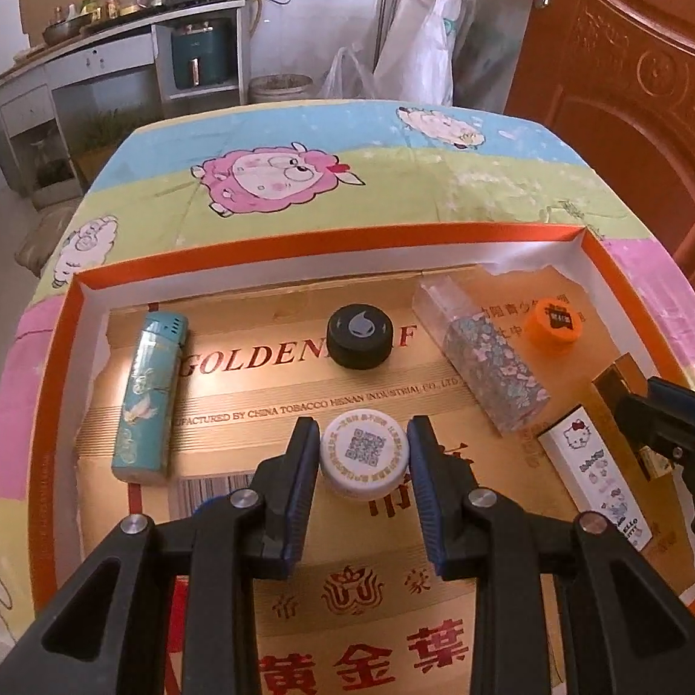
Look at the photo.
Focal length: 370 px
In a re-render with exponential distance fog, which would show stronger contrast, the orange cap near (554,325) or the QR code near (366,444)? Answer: The QR code.
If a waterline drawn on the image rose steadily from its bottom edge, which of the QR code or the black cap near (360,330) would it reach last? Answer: The black cap.
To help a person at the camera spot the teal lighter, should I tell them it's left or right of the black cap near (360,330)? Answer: Left.
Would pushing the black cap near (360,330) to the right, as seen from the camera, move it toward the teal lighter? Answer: No.
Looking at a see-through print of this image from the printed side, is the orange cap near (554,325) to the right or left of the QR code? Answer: Right.
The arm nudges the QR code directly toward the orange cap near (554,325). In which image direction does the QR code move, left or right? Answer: Right.
